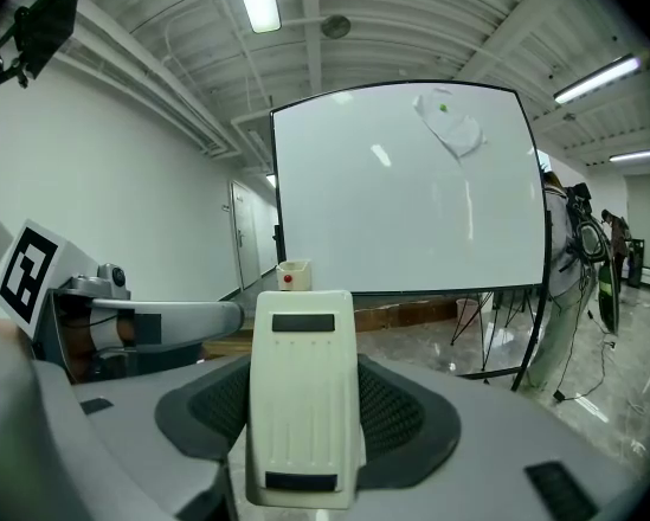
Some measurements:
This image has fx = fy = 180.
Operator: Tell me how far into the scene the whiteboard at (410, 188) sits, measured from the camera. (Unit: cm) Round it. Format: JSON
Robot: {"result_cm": 69}
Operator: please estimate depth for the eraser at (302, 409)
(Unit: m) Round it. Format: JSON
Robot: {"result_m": 0.07}
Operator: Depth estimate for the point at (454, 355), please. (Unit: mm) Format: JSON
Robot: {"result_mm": 1420}
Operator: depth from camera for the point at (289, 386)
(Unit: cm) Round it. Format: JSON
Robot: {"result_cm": 8}
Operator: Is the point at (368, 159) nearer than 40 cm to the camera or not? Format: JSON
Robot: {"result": false}
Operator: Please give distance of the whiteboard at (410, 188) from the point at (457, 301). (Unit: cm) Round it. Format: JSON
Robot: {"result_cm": 203}
